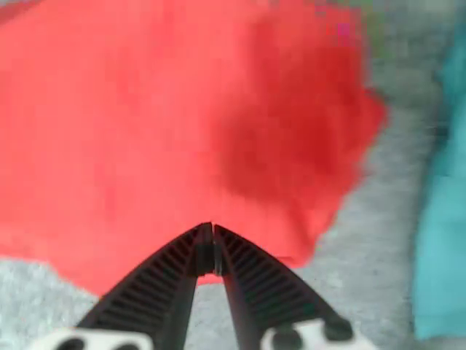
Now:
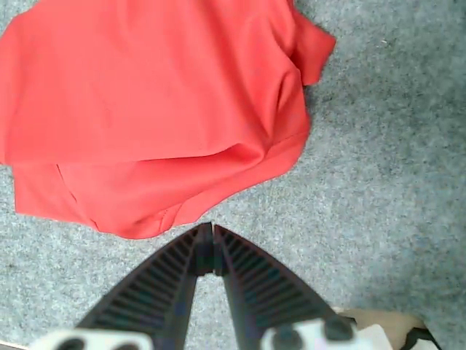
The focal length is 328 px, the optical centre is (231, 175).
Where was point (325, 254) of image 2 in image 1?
hidden
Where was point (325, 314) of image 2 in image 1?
on the gripper
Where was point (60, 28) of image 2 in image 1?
[42, 67]
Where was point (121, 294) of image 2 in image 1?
on the gripper
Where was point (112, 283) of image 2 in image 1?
hidden
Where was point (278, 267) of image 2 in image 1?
on the gripper
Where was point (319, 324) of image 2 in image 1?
on the gripper
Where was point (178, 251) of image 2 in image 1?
on the gripper
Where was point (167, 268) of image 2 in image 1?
on the gripper
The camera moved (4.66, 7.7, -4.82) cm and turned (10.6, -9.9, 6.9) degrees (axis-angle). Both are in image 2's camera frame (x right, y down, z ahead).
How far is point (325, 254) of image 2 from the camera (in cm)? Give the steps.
In image 1: hidden, so can't triangulate
Estimated depth ≈ 24.3 cm
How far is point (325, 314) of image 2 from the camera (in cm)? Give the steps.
In image 1: it moves with the camera, so can't triangulate
Estimated depth ≈ 8.1 cm
